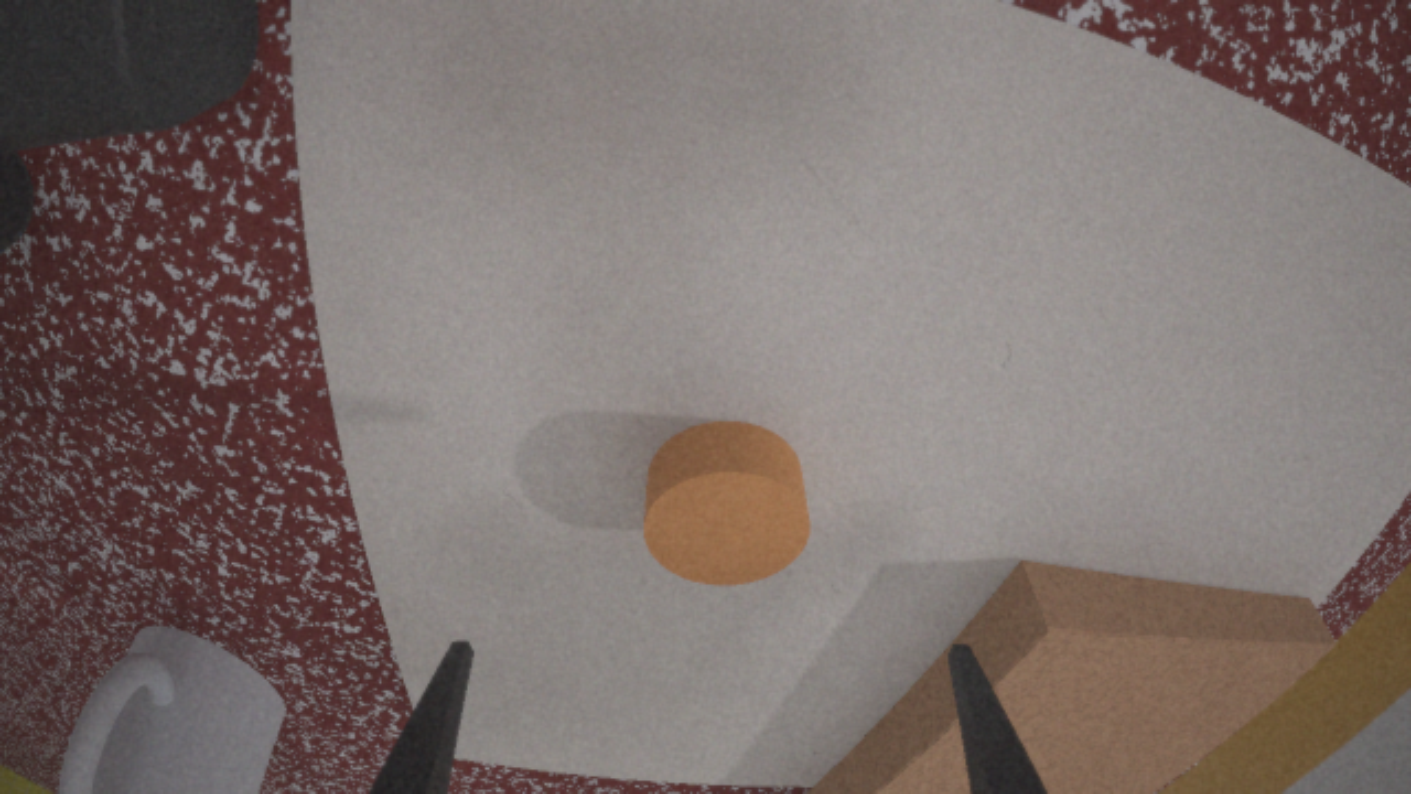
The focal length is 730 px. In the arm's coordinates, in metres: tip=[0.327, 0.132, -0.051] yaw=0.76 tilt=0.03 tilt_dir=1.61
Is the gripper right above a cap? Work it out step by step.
Cap: at (726, 503)
Where the gripper would land: (707, 498)
Gap right in the picture ≈ 0.003 m
Gap up in the picture ≈ -0.001 m
Picture right, in the arm's axes = (cos(yaw), sin(yaw)) = (cos(0.76), sin(0.76)) = (0.725, 0.689)
Picture up, in the arm's axes = (-sin(yaw), cos(yaw)) = (-0.689, 0.725)
Move = gap right * picture right + gap up * picture up = 0.003 * (0.725, 0.689) + (-0.001) * (-0.689, 0.725) = (0.003, 0.001) m
New position = tip + move = (0.327, 0.132) + (0.003, 0.001) = (0.330, 0.133) m
Distance to move = sqrt(0.003^2 + 0.001^2) = 0.003 m
Lined up (within 0.02 m)? 0.003 < 0.02, so yes
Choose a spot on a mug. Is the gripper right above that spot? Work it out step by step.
Mug: at (175, 722)
Where the gripper would land: (707, 498)
Gap right in the picture ≈ -0.170 m
Gap up in the picture ≈ -0.091 m
Picture right, in the arm's axes = (cos(yaw), sin(yaw)) = (cos(0.76), sin(0.76)) = (0.725, 0.689)
Picture up, in the arm's axes = (-sin(yaw), cos(yaw)) = (-0.689, 0.725)
Move = gap right * picture right + gap up * picture up = -0.170 * (0.725, 0.689) + (-0.091) * (-0.689, 0.725) = (-0.061, -0.183) m
New position = tip + move = (0.327, 0.132) + (-0.061, -0.183) = (0.266, -0.051) m
Distance to move = sqrt((-0.061)^2 + (-0.183)^2) = 0.193 m
Lined up (within 0.02 m)? 0.193 >= 0.02, so no
